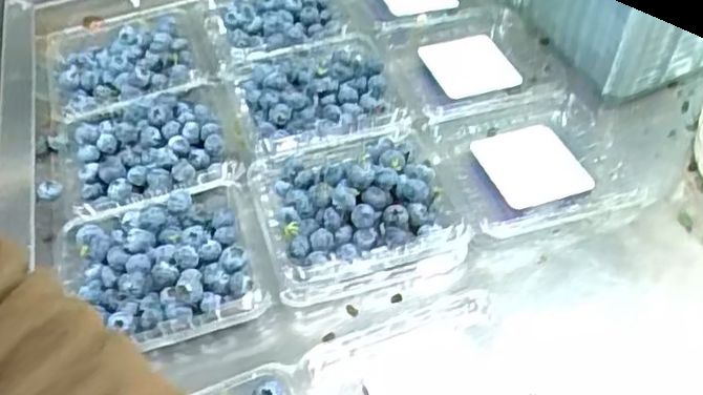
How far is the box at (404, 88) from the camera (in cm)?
57.0
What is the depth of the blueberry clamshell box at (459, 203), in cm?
47.5
